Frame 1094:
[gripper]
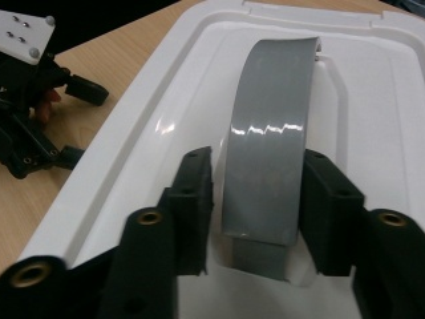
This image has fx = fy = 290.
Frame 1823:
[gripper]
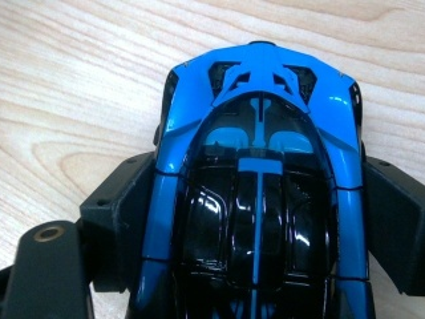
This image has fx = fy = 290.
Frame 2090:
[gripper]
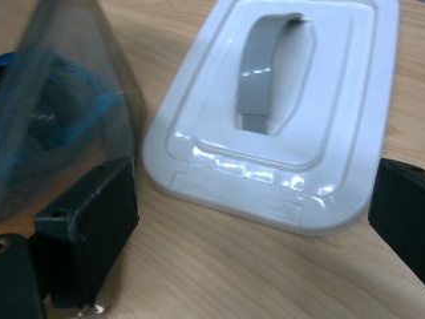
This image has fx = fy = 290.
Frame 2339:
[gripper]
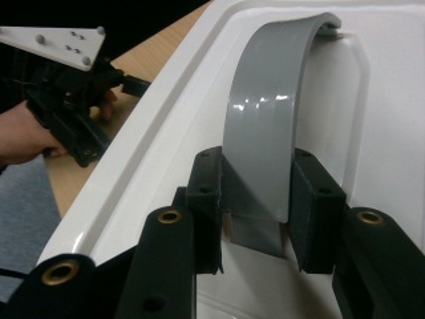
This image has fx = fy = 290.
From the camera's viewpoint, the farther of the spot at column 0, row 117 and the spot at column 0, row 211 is the spot at column 0, row 211.
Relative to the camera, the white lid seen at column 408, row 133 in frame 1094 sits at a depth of 14.1 centimetres.
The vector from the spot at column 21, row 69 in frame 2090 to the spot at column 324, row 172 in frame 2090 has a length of 17.2 centimetres.
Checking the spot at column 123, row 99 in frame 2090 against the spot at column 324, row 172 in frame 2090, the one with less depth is the spot at column 324, row 172 in frame 2090.
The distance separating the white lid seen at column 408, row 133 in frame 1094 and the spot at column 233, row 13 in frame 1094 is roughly 14.4 centimetres.
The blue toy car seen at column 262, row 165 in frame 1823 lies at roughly 7.6 centimetres from the camera.
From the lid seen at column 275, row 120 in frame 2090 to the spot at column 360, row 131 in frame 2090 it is 5.9 centimetres.
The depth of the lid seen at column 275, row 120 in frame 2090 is 21.5 centimetres.
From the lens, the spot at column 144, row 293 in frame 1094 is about 4.8 centimetres away.
